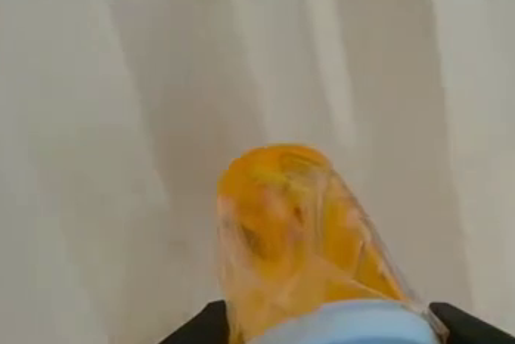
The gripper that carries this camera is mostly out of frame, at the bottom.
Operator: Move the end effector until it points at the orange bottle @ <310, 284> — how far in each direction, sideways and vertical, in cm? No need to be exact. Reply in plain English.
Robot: 1 cm left and 2 cm up in the end effector's frame.
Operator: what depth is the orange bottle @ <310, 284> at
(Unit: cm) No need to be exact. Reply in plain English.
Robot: Roughly 9 cm from the viewpoint.
